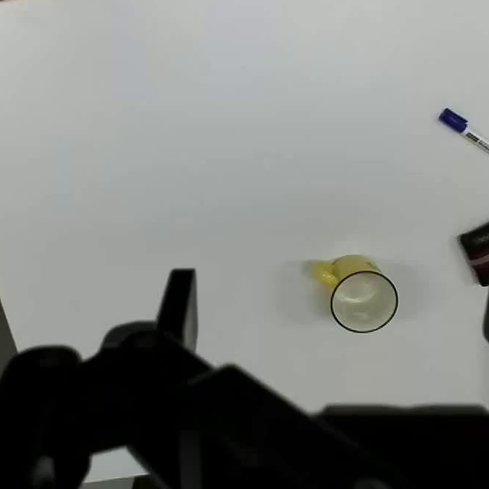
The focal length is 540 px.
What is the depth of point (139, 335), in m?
0.116
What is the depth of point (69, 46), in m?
0.745
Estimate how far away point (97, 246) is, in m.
0.833
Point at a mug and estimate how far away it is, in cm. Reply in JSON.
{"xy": [363, 292], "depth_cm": 83.9}
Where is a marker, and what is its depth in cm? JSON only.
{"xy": [451, 119], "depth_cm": 76.5}
